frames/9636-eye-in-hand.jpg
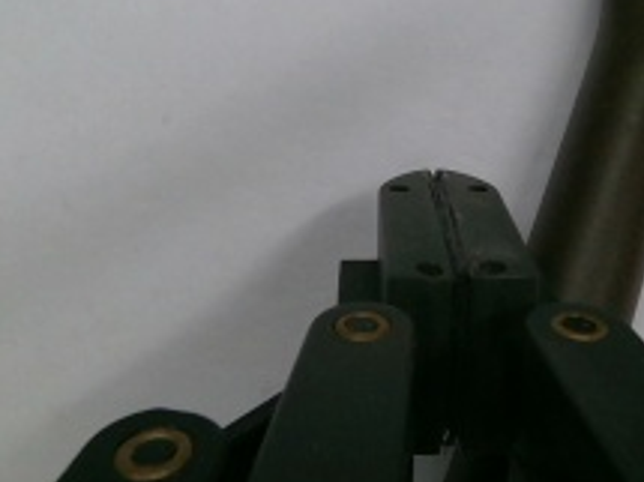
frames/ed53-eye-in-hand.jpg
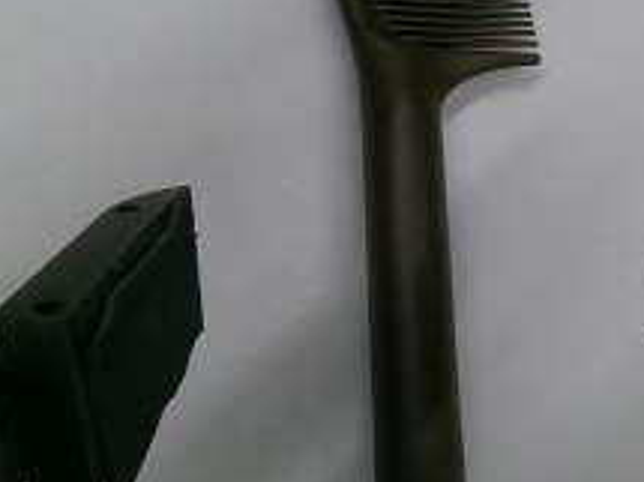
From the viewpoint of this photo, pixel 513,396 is 149 mm away.
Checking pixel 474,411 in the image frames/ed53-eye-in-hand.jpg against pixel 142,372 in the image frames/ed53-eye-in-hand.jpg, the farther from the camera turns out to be pixel 474,411 in the image frames/ed53-eye-in-hand.jpg.
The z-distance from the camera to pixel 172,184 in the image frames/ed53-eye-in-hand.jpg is 156 mm.
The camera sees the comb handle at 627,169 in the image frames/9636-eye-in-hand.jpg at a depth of 101 mm.
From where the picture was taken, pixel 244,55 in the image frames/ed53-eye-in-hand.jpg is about 161 mm away.
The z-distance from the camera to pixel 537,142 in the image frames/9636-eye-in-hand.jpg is 114 mm.
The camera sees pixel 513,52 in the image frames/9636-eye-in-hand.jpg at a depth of 119 mm.
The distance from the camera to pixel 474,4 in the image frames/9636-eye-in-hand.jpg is 122 mm.
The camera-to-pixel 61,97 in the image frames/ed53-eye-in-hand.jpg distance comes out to 159 mm.
